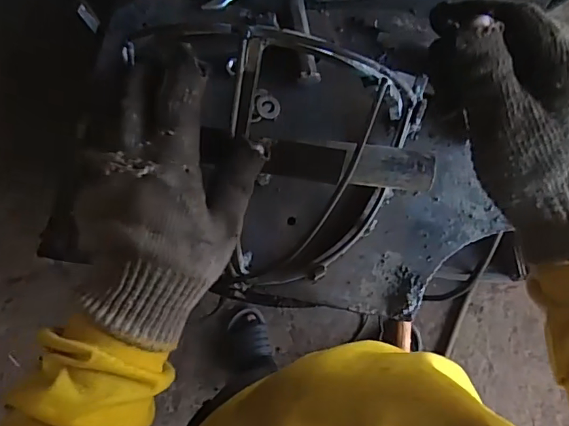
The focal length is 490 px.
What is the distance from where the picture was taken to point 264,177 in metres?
0.449

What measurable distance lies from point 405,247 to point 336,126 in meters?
0.130

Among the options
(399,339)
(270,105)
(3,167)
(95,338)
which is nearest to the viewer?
(95,338)

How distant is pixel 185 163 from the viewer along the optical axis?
0.287 m

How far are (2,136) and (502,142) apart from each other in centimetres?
144.8

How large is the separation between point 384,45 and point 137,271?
0.324 m

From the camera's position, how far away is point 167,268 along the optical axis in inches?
11.02

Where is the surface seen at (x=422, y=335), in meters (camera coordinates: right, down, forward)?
(0.348, 0.310, 1.239)

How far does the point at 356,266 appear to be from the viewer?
43.5 cm

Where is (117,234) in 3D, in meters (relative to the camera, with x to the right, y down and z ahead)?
(-0.096, 0.013, 0.282)

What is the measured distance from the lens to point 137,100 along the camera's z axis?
299mm

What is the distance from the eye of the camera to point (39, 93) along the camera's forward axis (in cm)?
139.6

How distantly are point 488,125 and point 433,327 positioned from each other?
1077 mm

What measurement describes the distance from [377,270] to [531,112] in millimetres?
223

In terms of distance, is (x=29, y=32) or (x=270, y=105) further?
(x=29, y=32)

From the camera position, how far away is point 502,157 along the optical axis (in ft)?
0.797

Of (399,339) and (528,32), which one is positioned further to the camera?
(399,339)

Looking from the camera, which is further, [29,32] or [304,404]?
[29,32]

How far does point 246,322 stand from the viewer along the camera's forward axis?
4.032 feet

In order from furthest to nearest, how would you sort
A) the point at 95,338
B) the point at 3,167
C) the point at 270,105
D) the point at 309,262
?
1. the point at 3,167
2. the point at 270,105
3. the point at 309,262
4. the point at 95,338

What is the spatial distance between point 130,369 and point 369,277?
0.232 meters

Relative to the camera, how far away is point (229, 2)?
0.487 m

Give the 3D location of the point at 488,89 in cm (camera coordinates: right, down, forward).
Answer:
(10.1, -6.1, 24.2)
